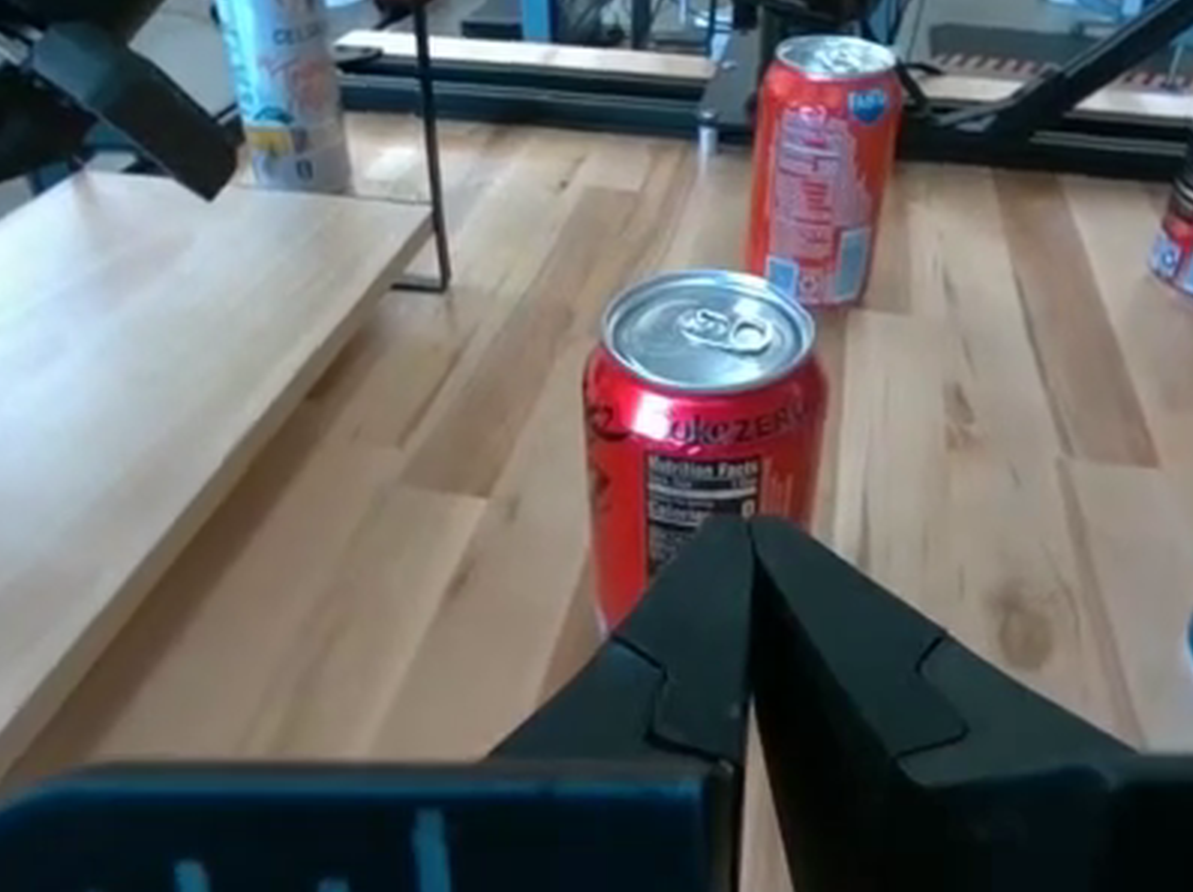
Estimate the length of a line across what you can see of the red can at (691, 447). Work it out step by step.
Physical span ≈ 6.1 cm
Endpoints: (586, 454), (820, 439)
Span in the image = √((820 − 586)² + (454 − 439)²) = 234 px
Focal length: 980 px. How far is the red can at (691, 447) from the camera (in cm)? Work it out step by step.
Distance from the camera = focal length × physical span / span in the image = 980 × 6.1 / 234 = 25.5 cm
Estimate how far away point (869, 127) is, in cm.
43.3
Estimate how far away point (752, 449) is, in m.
0.24
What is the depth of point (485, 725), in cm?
29.7
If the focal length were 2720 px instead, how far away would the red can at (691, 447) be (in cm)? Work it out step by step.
Distance from the camera = focal length × physical span / span in the image = 2720 × 6.1 / 234 = 70.9 cm
